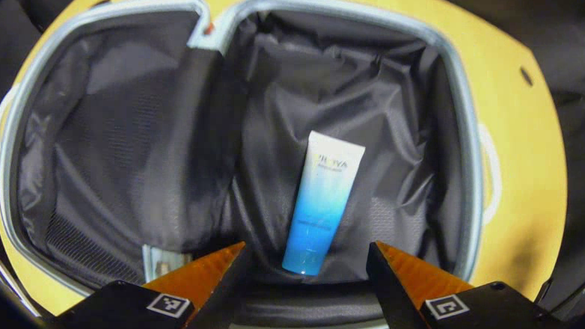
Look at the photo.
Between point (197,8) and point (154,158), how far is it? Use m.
Best guess: 0.158 metres.
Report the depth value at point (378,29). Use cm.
Roughly 18.7 centimetres.
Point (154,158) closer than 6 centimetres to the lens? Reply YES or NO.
NO.
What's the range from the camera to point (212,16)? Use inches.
Looks like 9.2 inches.
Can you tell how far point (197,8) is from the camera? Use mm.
Around 162 millimetres.
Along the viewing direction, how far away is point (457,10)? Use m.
Approximately 0.280 metres.
